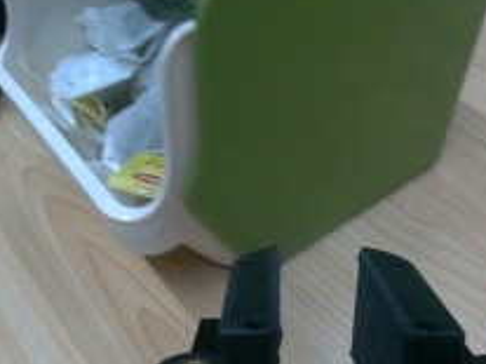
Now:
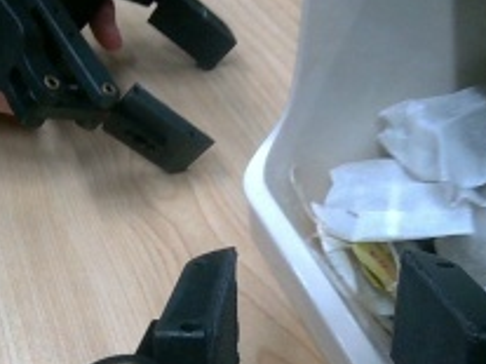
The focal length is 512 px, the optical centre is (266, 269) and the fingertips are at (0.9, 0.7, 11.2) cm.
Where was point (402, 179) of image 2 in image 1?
[98, 58]
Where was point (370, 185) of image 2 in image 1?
[78, 65]
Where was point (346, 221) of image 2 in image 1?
[66, 88]
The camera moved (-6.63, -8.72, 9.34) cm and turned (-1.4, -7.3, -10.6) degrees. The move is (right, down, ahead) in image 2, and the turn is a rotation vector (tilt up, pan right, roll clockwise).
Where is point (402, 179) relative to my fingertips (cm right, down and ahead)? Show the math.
Same point in image 1: (98, 58)
Lens distortion: small
With the camera's turn undone = (98, 58) rotated by (1.4, 7.3, 10.6) degrees = (207, 28)
Shift in x = 207 - 402 = -195 px
Pixels from centre = 207 - 266 = -59 px
Depth = (focal length * move right - pixels from centre * move ahead) / shift = (512 * (-6.63) - (-59) * 9.34) / (-195) = (-3394.56 - (-551.06)) / (-195) = -2843.5 / (-195) = 14.6 cm
Right of the camera = (x - centre x) * depth / focal length = (402 - 266) * 14.6 / 512 = 3.9 cm
Down from the camera = (y - centre y) * depth / focal length = (179 - 269) * 14.6 / 512 = -2.6 cm
Offset = (right, down, depth) - fingertips = (3.9, -2.6, 14.6) - (0.9, 0.7, 11.2) = (3.0, -3.3, 3.4) cm
Would closing now pinch that exact spot? no
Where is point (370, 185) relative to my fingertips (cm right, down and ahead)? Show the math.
Same point in image 1: (78, 65)
Lens distortion: small
With the camera's turn undone = (78, 65) rotated by (1.4, 7.3, 10.6) degrees = (187, 33)
Shift in x = 187 - 370 = -183 px
Pixels from centre = 187 - 266 = -79 px
Depth = (focal length * move right - pixels from centre * move ahead) / shift = (512 * (-6.63) - (-79) * 9.34) / (-183) = (-3394.56 - (-737.86)) / (-183) = -2656.7 / (-183) = 14.5 cm
Right of the camera = (x - centre x) * depth / focal length = (370 - 266) * 14.5 / 512 = 2.9 cm
Down from the camera = (y - centre y) * depth / focal length = (185 - 269) * 14.5 / 512 = -2.4 cm
Offset = (right, down, depth) - fingertips = (2.9, -2.4, 14.5) - (0.9, 0.7, 11.2) = (2.0, -3.1, 3.3) cm
Would closing now pinch that exact spot? no
